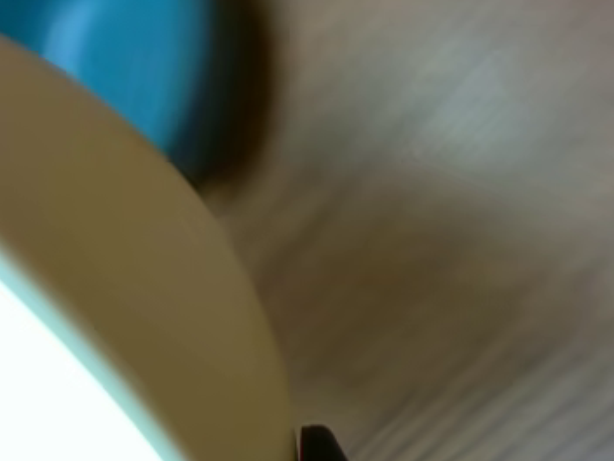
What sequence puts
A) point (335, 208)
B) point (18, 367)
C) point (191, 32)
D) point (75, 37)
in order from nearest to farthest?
point (18, 367)
point (335, 208)
point (191, 32)
point (75, 37)

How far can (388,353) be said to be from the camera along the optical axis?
0.26 m

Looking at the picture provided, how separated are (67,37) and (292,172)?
15.7cm

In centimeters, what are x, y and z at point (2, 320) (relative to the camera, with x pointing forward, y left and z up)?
(11.1, 6.1, -1.8)

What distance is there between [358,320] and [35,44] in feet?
0.77

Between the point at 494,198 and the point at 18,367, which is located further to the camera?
the point at 494,198

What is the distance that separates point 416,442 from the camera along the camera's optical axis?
0.26 metres

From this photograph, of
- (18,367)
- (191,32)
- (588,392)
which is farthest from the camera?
(191,32)

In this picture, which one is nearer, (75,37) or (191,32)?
(191,32)

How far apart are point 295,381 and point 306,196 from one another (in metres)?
0.09

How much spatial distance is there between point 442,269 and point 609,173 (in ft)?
0.24

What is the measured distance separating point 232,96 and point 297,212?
70 mm

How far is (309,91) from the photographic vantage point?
27.6 centimetres

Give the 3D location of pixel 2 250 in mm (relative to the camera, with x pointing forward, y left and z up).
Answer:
(47, 26, -2)

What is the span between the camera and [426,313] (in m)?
0.25

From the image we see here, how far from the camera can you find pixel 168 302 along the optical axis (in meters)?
0.06

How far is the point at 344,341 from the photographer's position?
27.1cm

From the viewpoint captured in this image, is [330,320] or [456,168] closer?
[456,168]

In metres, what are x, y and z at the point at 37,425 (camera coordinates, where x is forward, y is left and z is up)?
(0.121, 0.060, -0.043)

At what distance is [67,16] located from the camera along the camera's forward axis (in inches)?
12.42

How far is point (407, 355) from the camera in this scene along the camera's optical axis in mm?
258

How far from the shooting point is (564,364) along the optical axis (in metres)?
0.23

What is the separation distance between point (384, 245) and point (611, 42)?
0.391 feet
